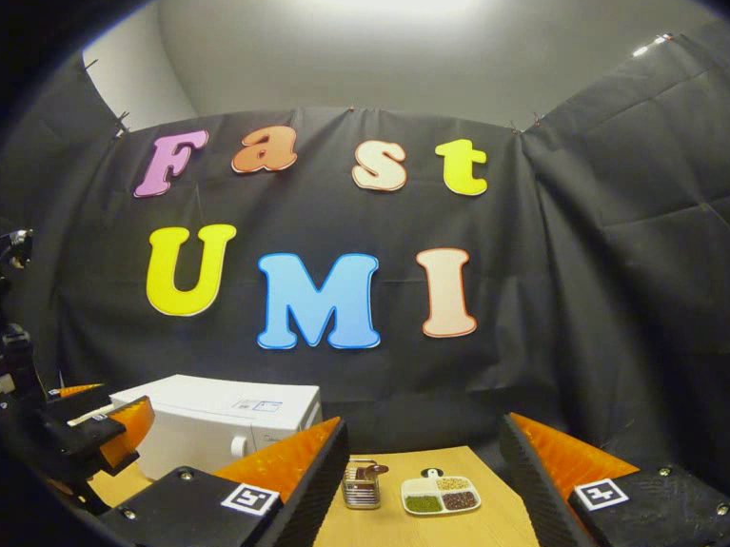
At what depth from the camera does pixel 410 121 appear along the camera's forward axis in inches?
41.97

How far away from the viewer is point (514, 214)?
3.100 ft

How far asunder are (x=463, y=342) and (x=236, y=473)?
2.728ft

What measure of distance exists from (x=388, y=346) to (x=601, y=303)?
0.625m

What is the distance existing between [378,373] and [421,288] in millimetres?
304

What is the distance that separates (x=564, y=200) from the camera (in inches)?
31.86

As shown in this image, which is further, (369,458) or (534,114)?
(534,114)

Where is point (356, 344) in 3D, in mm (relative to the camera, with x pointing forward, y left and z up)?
(822, 27, -223)

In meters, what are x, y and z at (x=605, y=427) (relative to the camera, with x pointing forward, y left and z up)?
(0.515, -0.619, -0.465)

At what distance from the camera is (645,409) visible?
42.7cm

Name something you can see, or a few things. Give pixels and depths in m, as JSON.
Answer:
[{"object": "white divided plate", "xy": [440, 495], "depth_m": 0.435}, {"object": "small ribbed metal container", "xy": [361, 484], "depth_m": 0.430}]

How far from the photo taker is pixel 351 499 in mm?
425

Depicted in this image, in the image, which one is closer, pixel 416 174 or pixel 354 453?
pixel 354 453

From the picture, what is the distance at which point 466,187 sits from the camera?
3.216 ft

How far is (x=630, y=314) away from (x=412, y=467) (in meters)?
0.724

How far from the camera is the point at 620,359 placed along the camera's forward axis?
54.8 cm

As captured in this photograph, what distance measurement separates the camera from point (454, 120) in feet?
3.564

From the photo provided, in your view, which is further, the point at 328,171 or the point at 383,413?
the point at 328,171
